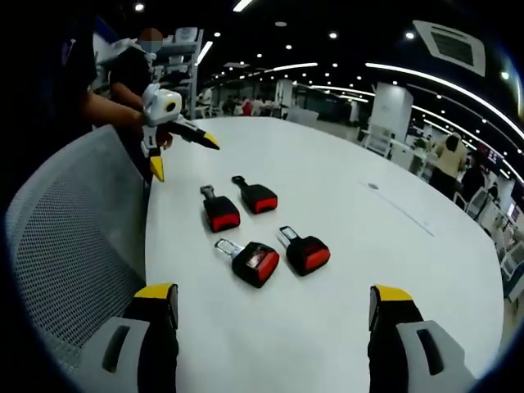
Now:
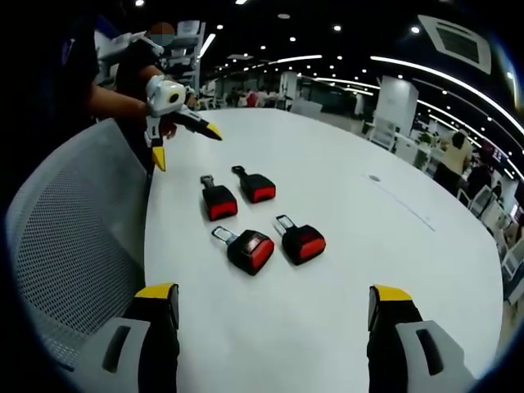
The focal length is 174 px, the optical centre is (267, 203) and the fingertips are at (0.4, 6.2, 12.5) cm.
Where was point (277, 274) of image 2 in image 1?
[283, 285]
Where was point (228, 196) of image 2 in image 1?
[230, 208]
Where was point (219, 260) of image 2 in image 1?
[222, 272]
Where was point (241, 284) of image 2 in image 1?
[246, 296]
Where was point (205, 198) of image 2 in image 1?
[206, 209]
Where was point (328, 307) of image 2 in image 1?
[333, 316]
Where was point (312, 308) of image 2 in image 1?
[318, 317]
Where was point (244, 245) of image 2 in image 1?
[249, 258]
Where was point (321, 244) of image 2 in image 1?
[325, 254]
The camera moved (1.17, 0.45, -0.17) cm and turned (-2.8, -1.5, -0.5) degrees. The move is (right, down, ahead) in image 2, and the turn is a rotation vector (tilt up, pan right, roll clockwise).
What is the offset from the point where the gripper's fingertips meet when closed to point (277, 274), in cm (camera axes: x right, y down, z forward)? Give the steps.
Same point in image 1: (283, 285)
Lens distortion: small
Corrected for the turn = (283, 285) rotated by (2.8, 1.5, 0.5) degrees = (287, 275)
Disparity in x = 287 − 277 = 10 px
Pixels from centre = 287 − 267 = 20 px
Depth = (focal length × move right − pixels from centre × move ahead) / disparity = (174 × 1.17 − 20 × (-0.17)) / 10 = (203.58 − (-3.4)) / 10 = 206.98 / 10 = 20.7 cm
Right of the camera ≈ 1.3 cm
Down from the camera ≈ 9.0 cm
Offset = (right, down, depth) − fingertips = (1.3, 9.0, 20.7) − (0.4, 6.2, 12.5) = (0.9, 2.8, 8.2) cm
Between the fingers? no
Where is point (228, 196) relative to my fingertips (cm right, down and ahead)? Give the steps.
Same point in image 1: (230, 208)
Lens distortion: small
Corrected for the turn = (230, 208) rotated by (2.8, 1.5, 0.5) degrees = (235, 199)
Disparity in x = 235 − 228 = 7 px, too small to triangulate
Estimated depth ≈ 28.9 cm
Right of the camera = (x − centre x) × depth / focal length = (228 − 267) × 28.9 / 174 = -6.5 cm
Down from the camera = (y − centre y) × depth / focal length = (196 − 203) × 28.9 / 174 = -1.2 cm
Offset = (right, down, depth) − fingertips = (-6.5, -1.2, 28.9) − (0.4, 6.2, 12.5) = (-6.9, -7.4, 16.4) cm
Between the fingers? no
